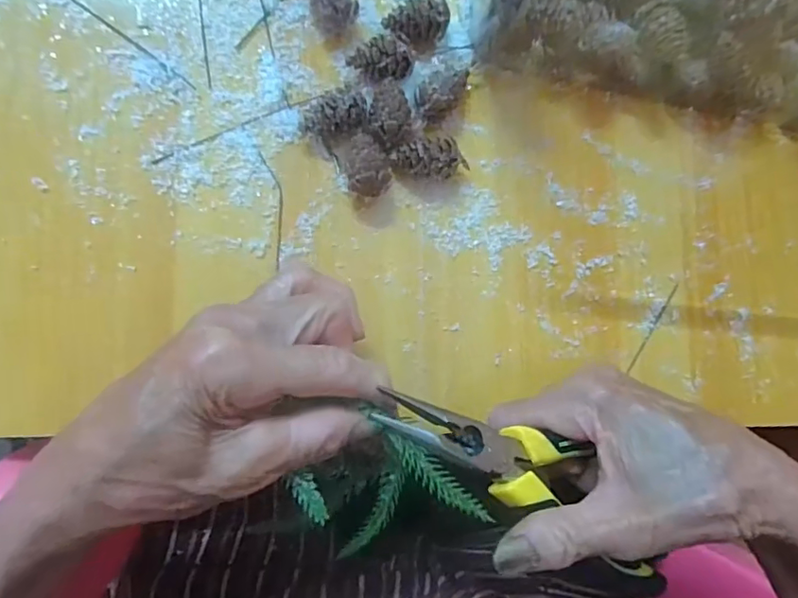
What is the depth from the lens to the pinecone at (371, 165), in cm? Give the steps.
Opposite edges: (366, 133), (366, 197)
Physical span parallel to the image plane ≈ 3.3 cm
Span in pixels = 197 - 133 = 64 px
Focal length ≈ 540 px
Depth = focal length * physical span / span in pixels = 540 * 3.3 / 64 = 27.8 cm
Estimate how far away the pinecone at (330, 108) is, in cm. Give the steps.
Opposite edges: (301, 116), (368, 106)
Physical span parallel to the image plane ≈ 3.5 cm
Span in pixels = sqrt((368 - 301)^2 + (116 - 106)^2) = 68 px
Depth = focal length * physical span / span in pixels = 540 * 3.5 / 68 = 27.8 cm
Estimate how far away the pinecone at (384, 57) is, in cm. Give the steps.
Opposite edges: (346, 59), (414, 58)
Physical span parallel to the image plane ≈ 3.6 cm
Span in pixels = sqrt((414 - 346)^2 + (59 - 58)^2) = 68 px
Depth = focal length * physical span / span in pixels = 540 * 3.6 / 68 = 28.6 cm
